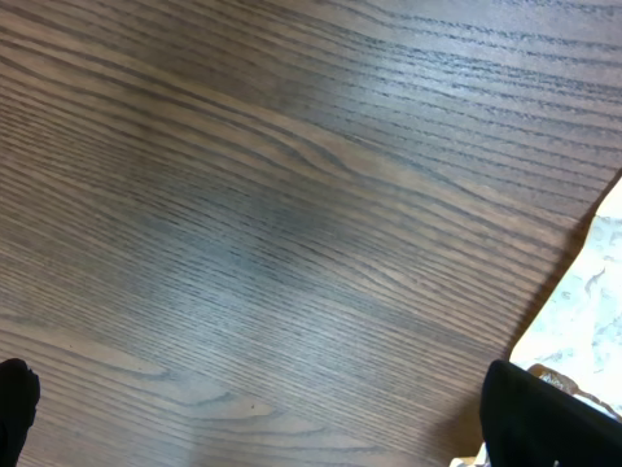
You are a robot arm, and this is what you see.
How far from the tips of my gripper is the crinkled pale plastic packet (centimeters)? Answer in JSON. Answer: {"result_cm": 18.6}
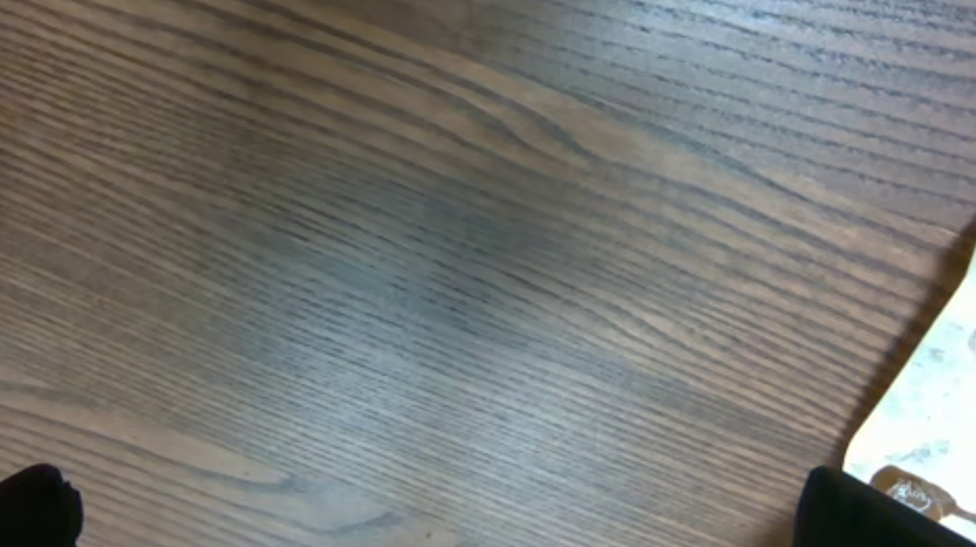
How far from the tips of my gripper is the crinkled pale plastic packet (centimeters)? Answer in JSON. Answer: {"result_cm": 18.6}
